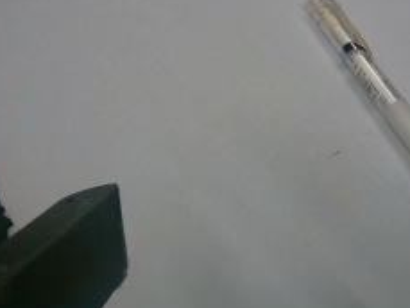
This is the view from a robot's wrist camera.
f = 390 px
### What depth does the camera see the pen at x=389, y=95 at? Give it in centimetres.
I'd estimate 17.0 cm.

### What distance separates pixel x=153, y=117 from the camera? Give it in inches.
I'd say 7.8 in.

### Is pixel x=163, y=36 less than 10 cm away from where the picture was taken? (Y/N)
N.

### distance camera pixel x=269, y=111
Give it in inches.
About 7.3 in from the camera.

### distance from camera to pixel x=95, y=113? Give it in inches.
Roughly 8.1 in from the viewpoint.

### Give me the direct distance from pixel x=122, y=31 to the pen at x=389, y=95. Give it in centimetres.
approx 15.5 cm

